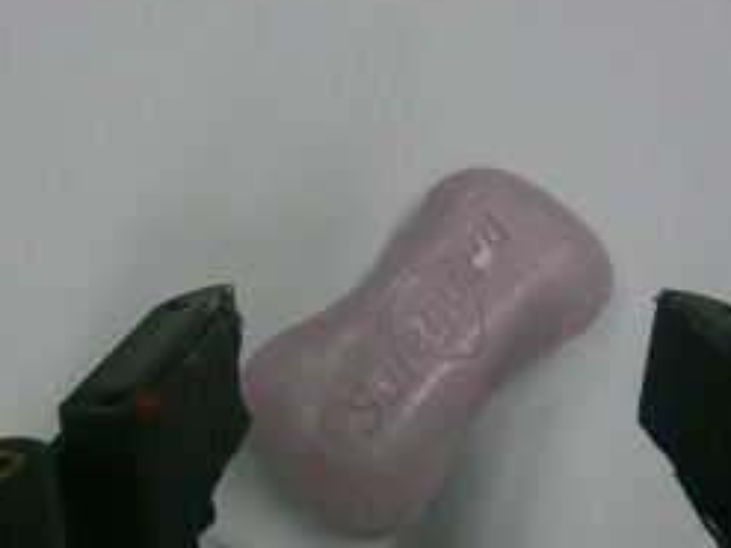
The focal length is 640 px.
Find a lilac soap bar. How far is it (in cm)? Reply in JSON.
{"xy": [368, 383], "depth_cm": 13.5}
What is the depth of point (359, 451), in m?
0.132
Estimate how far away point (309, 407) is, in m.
0.134
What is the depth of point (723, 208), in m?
0.181
